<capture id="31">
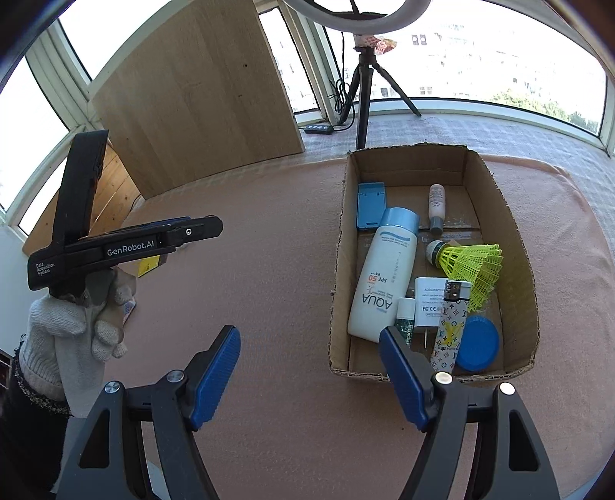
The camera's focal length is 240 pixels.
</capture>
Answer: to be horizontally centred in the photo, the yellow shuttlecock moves left.
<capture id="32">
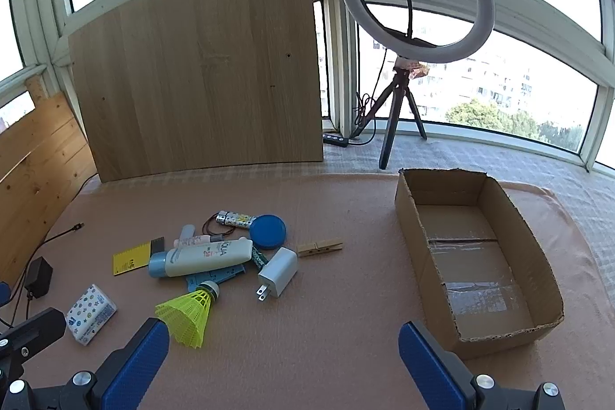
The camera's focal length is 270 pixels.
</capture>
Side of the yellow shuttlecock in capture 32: left.
